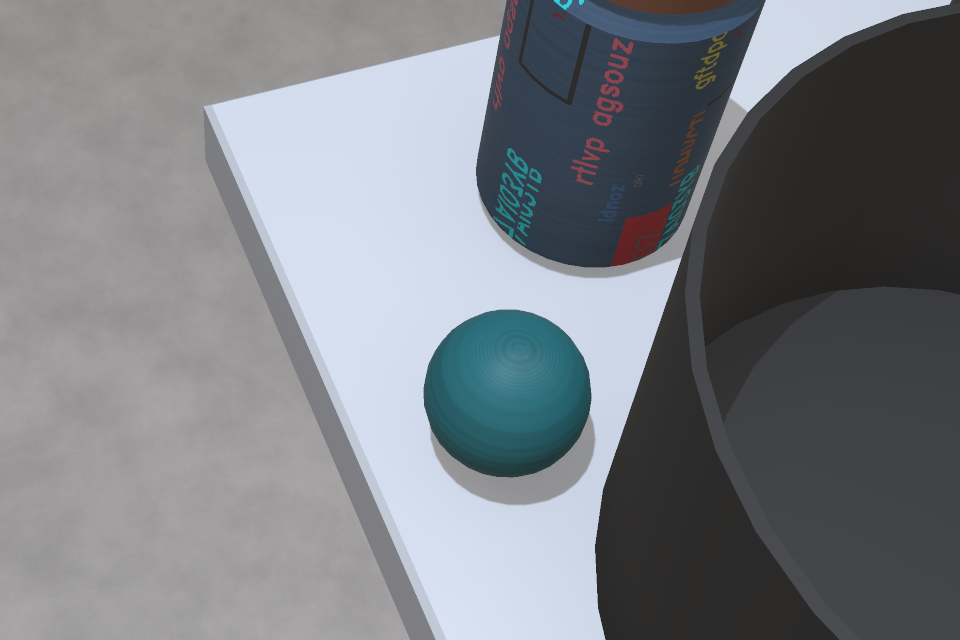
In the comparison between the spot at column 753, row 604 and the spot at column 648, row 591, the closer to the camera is the spot at column 753, row 604.
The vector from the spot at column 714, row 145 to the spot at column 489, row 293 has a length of 9.3 centimetres.
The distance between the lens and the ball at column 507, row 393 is 38.1 centimetres.
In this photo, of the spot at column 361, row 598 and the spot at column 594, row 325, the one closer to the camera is the spot at column 594, row 325.
